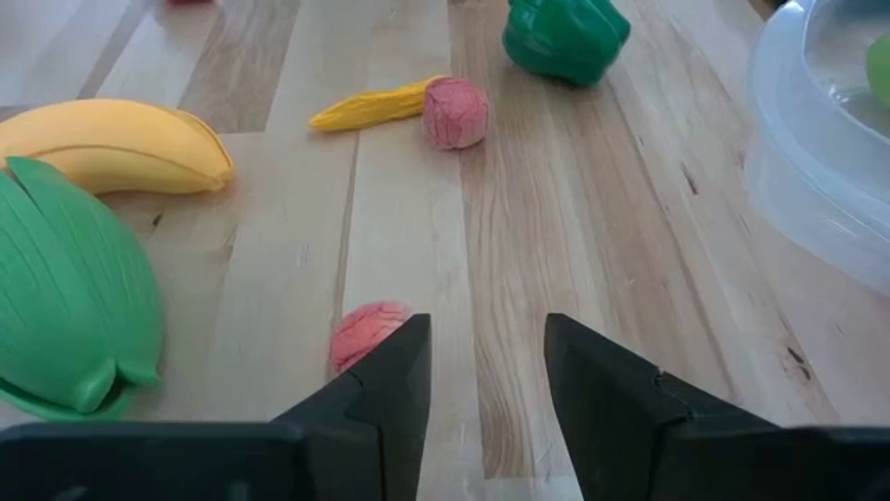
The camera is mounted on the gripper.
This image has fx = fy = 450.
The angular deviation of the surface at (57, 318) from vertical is 66°.
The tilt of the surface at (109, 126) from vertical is 70°.
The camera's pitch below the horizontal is 56°.
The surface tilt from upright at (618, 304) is 90°.
